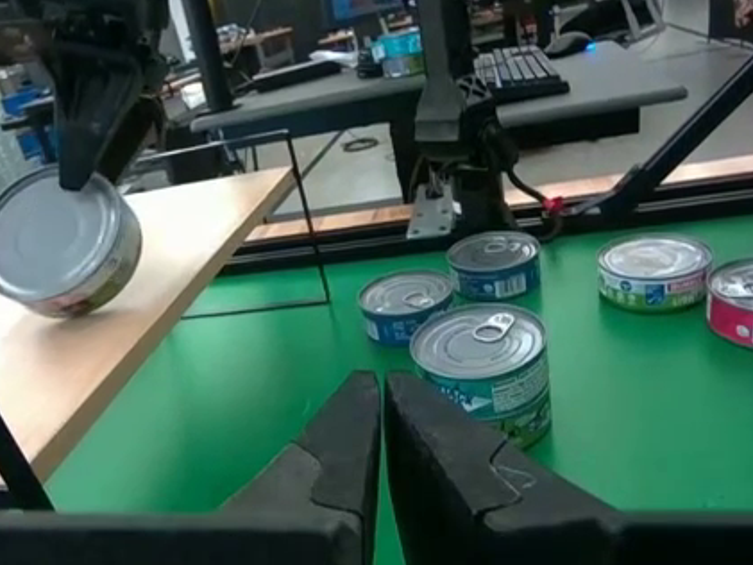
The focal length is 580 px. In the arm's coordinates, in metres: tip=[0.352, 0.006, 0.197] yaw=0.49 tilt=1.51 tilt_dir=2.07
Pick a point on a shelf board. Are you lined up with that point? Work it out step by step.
Shelf board: pixel (109, 329)
Spot straight below the gripper: below the picture
Offset right in the picture ≈ -0.139 m
Offset up in the picture ≈ 0.179 m
Picture right, in the arm's axes = (cos(yaw), sin(yaw)) = (cos(0.49), sin(0.49)) = (0.882, 0.471)
Picture up, in the arm's axes = (-sin(yaw), cos(yaw)) = (-0.471, 0.882)
Move = offset right × picture right + offset up × picture up = -0.139 × (0.882, 0.471) + 0.179 × (-0.471, 0.882) = (-0.207, 0.092) m
Goal = tip + move = (0.352, 0.006) + (-0.207, 0.092) = (0.145, 0.098) m
Distance to move = √((-0.207)² + 0.092²) = 0.227 m
Lined up (within 0.02 m)? 0.227 ≥ 0.02, so no
